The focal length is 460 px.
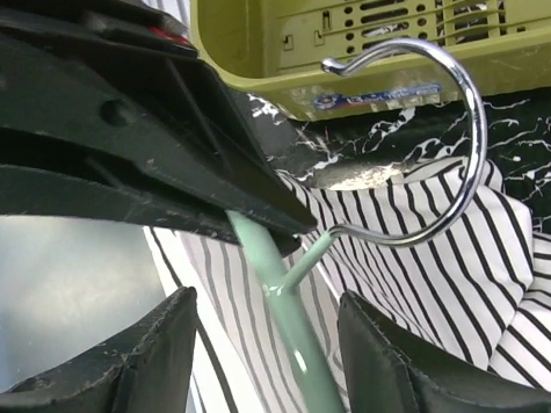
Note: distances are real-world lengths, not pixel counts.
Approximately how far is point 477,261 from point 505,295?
3.7cm

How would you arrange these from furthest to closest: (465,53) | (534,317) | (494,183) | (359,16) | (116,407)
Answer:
(359,16)
(494,183)
(534,317)
(465,53)
(116,407)

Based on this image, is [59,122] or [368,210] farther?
[368,210]

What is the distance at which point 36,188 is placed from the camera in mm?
135

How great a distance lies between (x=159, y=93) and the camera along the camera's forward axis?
0.535 feet

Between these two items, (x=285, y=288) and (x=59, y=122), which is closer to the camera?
(x=59, y=122)

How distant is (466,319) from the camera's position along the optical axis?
40.1 cm

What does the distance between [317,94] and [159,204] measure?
0.29 meters

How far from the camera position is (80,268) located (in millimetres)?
636

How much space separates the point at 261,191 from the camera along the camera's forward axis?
155 mm

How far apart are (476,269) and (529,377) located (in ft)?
0.33

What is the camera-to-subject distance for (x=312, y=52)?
53.7cm

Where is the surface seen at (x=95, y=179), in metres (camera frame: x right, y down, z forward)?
(-0.057, -0.009, 0.143)

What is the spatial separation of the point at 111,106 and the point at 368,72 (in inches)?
10.86

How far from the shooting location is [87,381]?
0.07 metres

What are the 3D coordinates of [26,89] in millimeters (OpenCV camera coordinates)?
(-62, -29, 114)

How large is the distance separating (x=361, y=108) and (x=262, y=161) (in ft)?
1.07

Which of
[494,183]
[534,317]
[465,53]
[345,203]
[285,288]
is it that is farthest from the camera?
[345,203]

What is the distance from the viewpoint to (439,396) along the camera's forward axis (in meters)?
0.06

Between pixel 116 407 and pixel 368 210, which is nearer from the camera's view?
pixel 116 407

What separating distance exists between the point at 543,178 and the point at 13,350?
0.73 meters

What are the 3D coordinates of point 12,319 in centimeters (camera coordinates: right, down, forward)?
(-39.8, 17.0, 66.6)

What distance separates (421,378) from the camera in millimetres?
73
